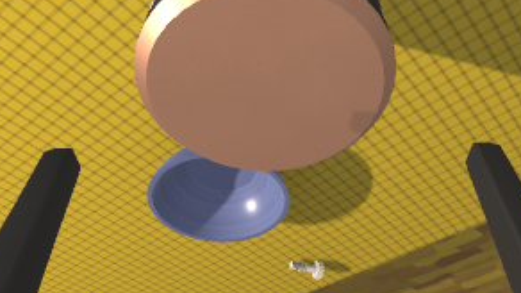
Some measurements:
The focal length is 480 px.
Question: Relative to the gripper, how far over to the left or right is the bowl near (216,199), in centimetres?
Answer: 4.1 to the left

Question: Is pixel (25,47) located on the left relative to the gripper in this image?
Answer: Yes.

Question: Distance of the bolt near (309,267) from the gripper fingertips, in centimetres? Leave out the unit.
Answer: 30.6

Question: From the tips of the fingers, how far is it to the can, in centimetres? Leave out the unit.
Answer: 3.4

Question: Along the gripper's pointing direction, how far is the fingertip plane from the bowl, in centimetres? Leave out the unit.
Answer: 12.7

